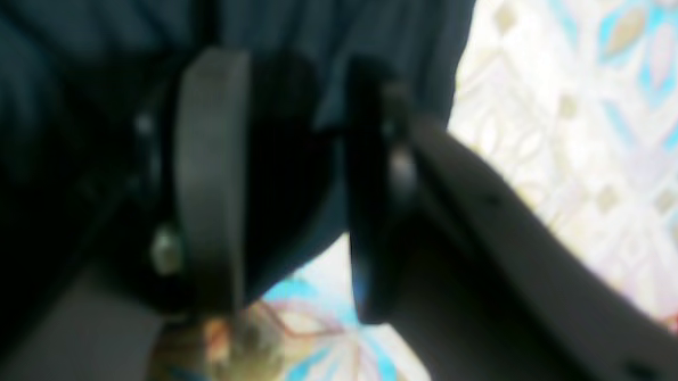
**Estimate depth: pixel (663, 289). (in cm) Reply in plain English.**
Its depth is about 20.9 centimeters.

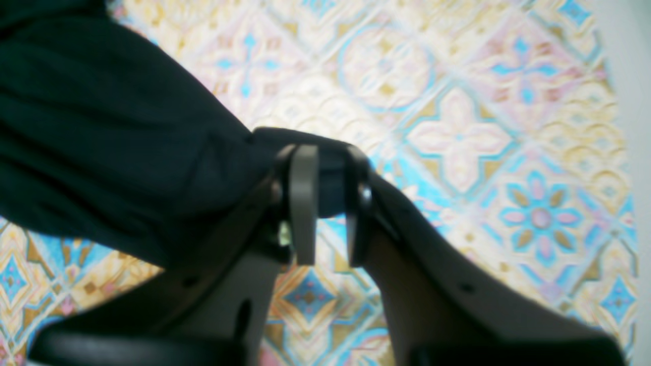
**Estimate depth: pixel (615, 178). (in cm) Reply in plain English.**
Its depth is about 22.7 centimeters.

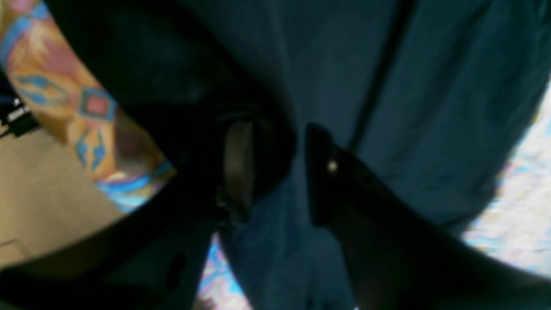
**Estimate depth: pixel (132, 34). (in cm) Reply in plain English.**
Its depth is about 9.8 centimeters.

